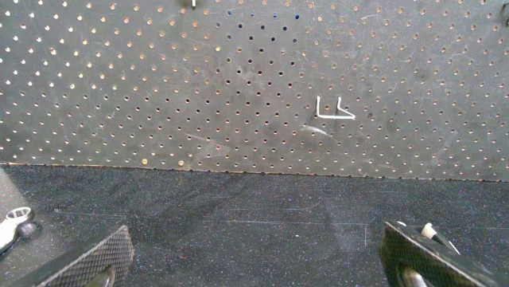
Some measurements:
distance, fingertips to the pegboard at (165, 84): 27cm.
